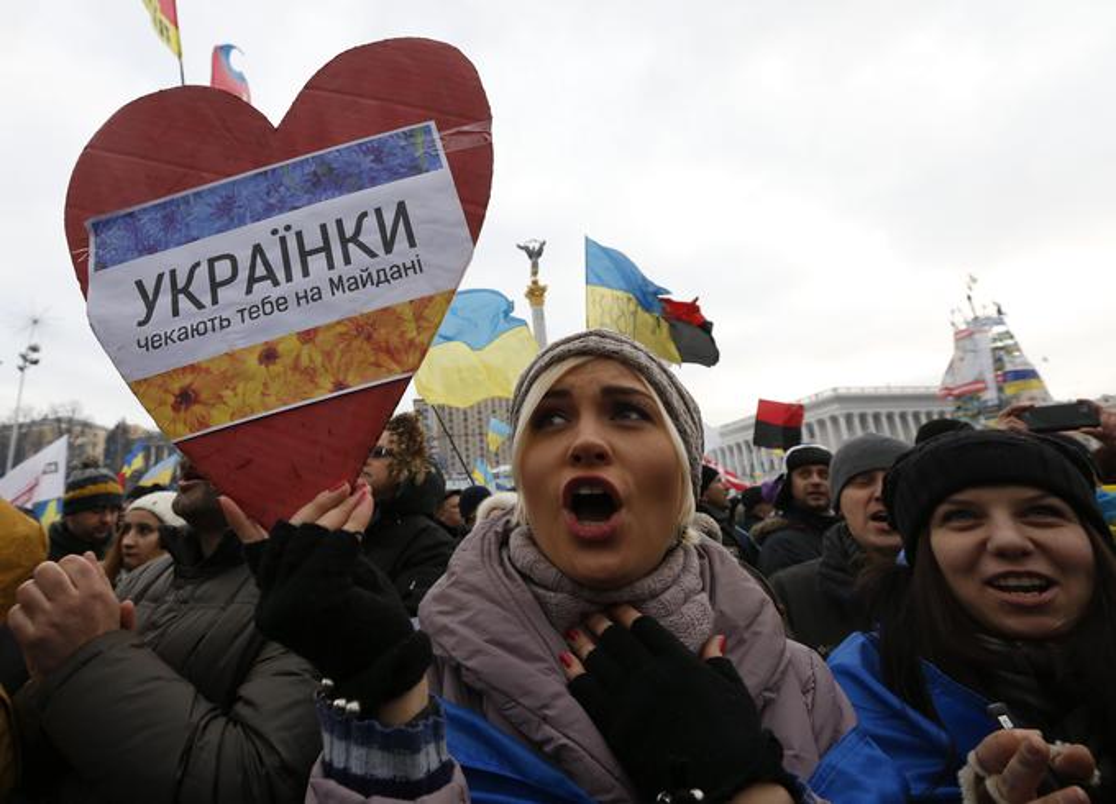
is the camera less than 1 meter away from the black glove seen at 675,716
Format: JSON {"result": true}
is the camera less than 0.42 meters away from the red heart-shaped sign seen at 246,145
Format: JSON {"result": false}
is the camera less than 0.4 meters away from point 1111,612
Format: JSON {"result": false}
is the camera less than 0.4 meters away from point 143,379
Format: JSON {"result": false}
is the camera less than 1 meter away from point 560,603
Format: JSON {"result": true}
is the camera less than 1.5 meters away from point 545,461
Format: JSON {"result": true}
